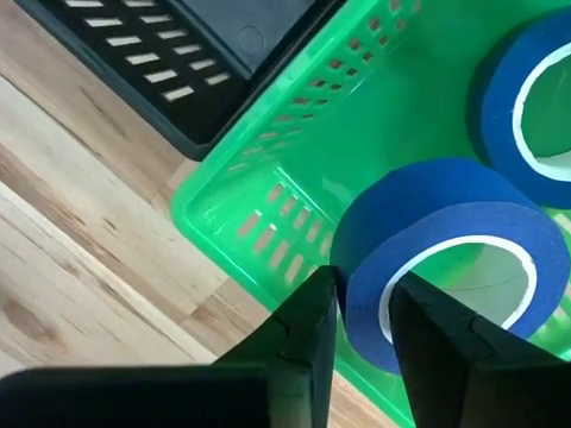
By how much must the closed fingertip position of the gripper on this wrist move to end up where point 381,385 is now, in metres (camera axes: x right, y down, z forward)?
(0.010, 0.040, 0.020)

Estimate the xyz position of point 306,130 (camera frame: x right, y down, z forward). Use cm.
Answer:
(0.8, -3.2, 14.7)

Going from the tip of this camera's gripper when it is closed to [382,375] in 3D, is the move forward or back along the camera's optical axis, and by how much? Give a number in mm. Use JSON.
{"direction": "forward", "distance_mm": 24}

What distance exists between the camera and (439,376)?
0.219 feet

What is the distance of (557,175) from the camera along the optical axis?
0.112 metres

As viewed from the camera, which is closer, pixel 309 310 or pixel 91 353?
pixel 309 310

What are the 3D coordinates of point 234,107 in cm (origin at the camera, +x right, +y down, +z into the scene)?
(-1.6, -3.5, 12.8)

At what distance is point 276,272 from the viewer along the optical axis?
0.123 meters

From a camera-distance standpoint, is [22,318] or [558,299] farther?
[22,318]

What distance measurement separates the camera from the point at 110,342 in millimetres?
218

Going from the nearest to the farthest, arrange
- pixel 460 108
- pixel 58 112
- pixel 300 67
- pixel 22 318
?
pixel 300 67 → pixel 460 108 → pixel 58 112 → pixel 22 318

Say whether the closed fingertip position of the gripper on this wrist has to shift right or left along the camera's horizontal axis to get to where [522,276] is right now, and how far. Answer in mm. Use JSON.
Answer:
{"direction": "right", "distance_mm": 37}

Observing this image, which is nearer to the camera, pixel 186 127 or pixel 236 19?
pixel 186 127

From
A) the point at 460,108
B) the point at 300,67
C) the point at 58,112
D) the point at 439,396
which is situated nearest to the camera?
the point at 439,396

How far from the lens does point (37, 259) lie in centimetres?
20.6

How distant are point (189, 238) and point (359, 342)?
0.182ft

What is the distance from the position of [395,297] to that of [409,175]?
3.0 cm

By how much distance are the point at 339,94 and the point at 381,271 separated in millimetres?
75

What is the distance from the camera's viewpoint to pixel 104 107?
0.168 metres

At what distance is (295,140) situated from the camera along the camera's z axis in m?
0.150

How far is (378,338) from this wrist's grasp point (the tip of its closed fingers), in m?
0.017

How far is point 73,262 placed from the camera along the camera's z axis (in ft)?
0.663

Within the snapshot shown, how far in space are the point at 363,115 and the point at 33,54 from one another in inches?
5.32

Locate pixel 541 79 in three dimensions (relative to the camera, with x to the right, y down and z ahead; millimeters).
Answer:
(88, -47, 123)

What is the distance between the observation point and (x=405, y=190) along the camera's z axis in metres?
0.088

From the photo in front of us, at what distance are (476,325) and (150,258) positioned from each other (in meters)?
0.159

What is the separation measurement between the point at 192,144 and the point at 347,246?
0.049 m
